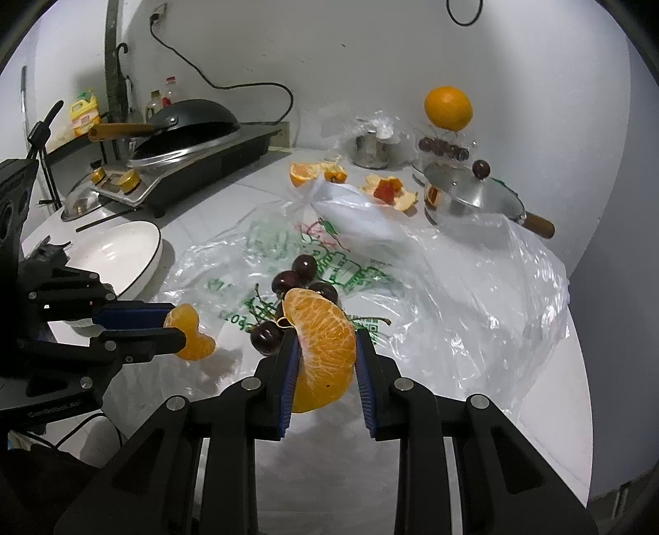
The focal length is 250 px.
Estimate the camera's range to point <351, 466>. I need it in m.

about 0.128 m

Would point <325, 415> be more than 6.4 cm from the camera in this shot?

yep

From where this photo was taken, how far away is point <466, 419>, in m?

about 0.060 m

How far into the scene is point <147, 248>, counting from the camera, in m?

about 0.276 m

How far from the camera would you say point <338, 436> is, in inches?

about 5.7 in

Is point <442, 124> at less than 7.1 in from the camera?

nope

